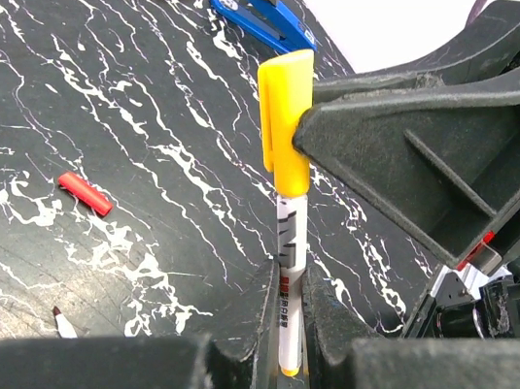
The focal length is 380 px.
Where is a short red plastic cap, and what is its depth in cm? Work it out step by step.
Pixel: (86, 193)
Edge pixels: (62, 175), (110, 211)
Apparent size = sqrt((110 - 62)^2 + (211 - 175)^2) = 60 px
Physical size: about 4.3 cm
Distance = focal length * physical size / apparent size = 380 * 4.3 / 60 = 27.2 cm
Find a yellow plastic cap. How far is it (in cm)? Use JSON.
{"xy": [285, 120], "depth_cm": 10.4}
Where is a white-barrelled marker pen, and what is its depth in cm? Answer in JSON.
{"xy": [290, 300], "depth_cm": 14.0}
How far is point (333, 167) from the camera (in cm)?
11.0
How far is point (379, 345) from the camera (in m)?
0.03
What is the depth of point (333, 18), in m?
0.66
